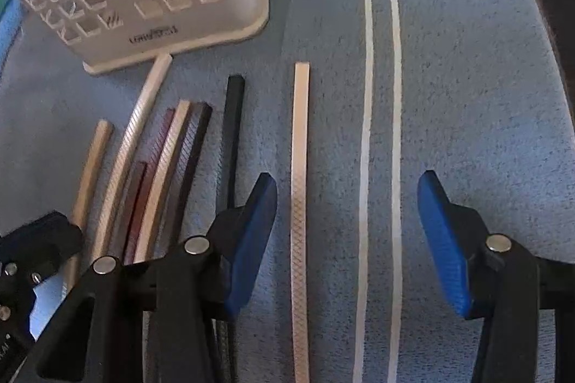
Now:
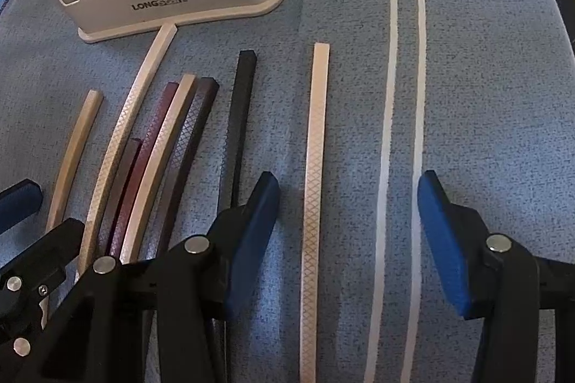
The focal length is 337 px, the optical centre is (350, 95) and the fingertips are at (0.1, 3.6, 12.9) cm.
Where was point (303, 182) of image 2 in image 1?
[289, 192]
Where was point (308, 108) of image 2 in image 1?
[292, 125]
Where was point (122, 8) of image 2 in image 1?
[120, 42]
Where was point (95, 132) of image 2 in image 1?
[106, 158]
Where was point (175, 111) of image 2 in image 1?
[174, 135]
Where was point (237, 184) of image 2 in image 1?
[232, 196]
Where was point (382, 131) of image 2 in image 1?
[361, 141]
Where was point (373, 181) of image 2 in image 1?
[354, 188]
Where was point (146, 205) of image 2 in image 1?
[154, 220]
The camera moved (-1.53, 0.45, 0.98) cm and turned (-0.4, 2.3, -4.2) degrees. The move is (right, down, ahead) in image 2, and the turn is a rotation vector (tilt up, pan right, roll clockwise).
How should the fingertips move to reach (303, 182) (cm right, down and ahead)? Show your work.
In image 1: (289, 192)
Lens distortion: small
With the camera's turn undone = (289, 192) rotated by (0.4, -2.3, 4.2) degrees = (268, 185)
Parallax in x = 268 − 303 = -35 px
Pixels from centre = 268 − 350 = -82 px
Depth = (focal length × move right − pixels from centre × move ahead) ÷ parallax = (337 × (-1.53) − (-82) × 0.98) ÷ (-35) = (-515.61 − (-80.36)) ÷ (-35) = -435.25 ÷ (-35) = 12.4 cm
Right of the camera = (x − centre x) × depth ÷ focal length = (303 − 350) × 12.4 ÷ 337 = -1.7 cm
Down from the camera = (y − centre y) × depth ÷ focal length = (182 − 95) × 12.4 ÷ 337 = 3.2 cm
Offset = (right, down, depth) − fingertips = (-1.7, 3.2, 12.4) − (0.1, 3.6, 12.9) = (-1.8, -0.4, -0.5) cm
Would closing now pinch that exact spot? yes
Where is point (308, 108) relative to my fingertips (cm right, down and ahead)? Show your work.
In image 1: (292, 125)
Lens distortion: small
With the camera's turn undone = (292, 125) rotated by (0.4, -2.3, 4.2) degrees = (276, 118)
Parallax in x = 276 − 308 = -32 px
Pixels from centre = 276 − 350 = -74 px
Depth = (focal length × move right − pixels from centre × move ahead) ÷ parallax = (337 × (-1.53) − (-74) × 0.98) ÷ (-32) = (-515.61 − (-72.52)) ÷ (-32) = -443.09 ÷ (-32) = 13.8 cm
Right of the camera = (x − centre x) × depth ÷ focal length = (308 − 350) × 13.8 ÷ 337 = -1.7 cm
Down from the camera = (y − centre y) × depth ÷ focal length = (108 − 95) × 13.8 ÷ 337 = 0.5 cm
Offset = (right, down, depth) − fingertips = (-1.7, 0.5, 13.8) − (0.1, 3.6, 12.9) = (-1.8, -3.1, 0.9) cm
Would closing now pinch that exact spot? no
